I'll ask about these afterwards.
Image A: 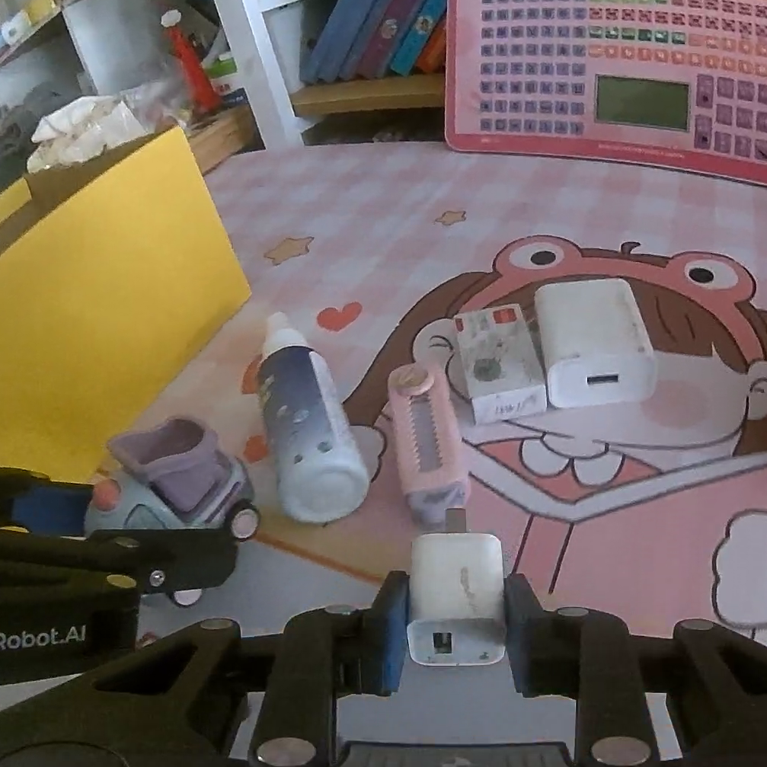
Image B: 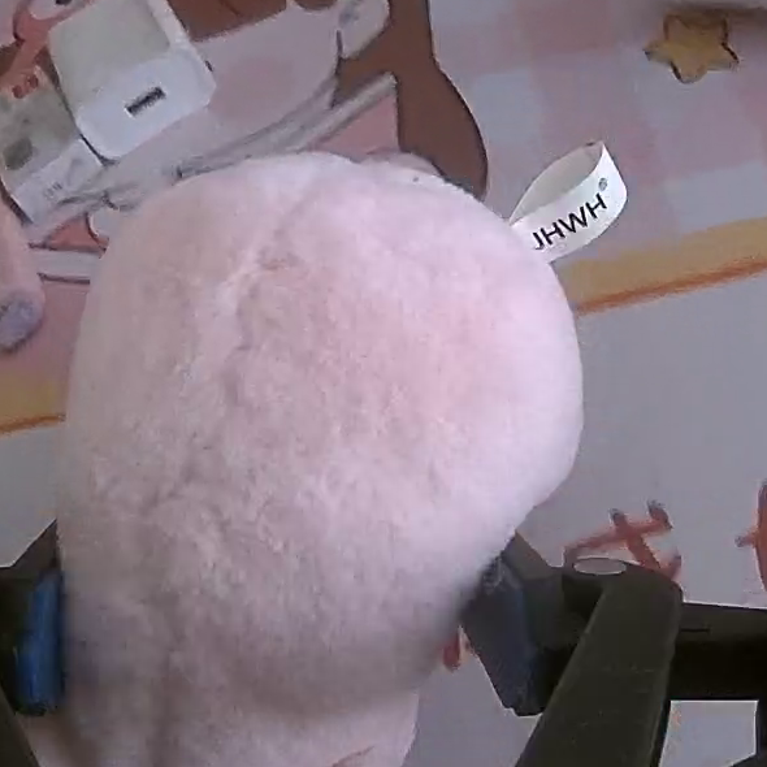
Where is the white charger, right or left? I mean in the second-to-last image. Right.
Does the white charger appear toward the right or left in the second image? Left.
